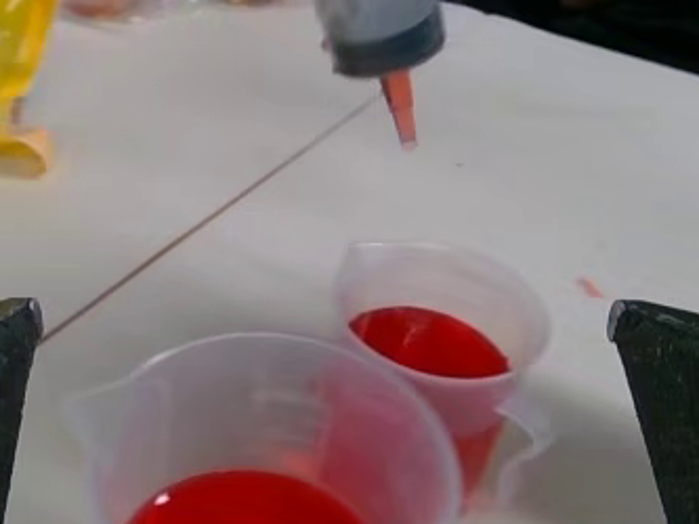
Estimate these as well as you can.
Query: How far away from the viewer does the spot at pixel column 292, row 344 sit? Roughly is fine. Say it as you would aloud.
Result: twenty-three centimetres
Query: which is deeper the spot at pixel column 223, row 19 or the spot at pixel column 406, row 311
Result: the spot at pixel column 223, row 19
Query: Can you tell how far the spot at pixel column 651, row 393 is from the camera? Roughly is fine. Say it as you would aloud.
Result: ten centimetres
Query: How far from the camera would you say the spot at pixel column 177, row 357 is? Roughly is fine. Say it as you would aloud.
Result: twenty-two centimetres
Query: depth of the spot at pixel column 309, row 124
Roughly is fine. Say it as you would aloud.
Result: fifty-five centimetres
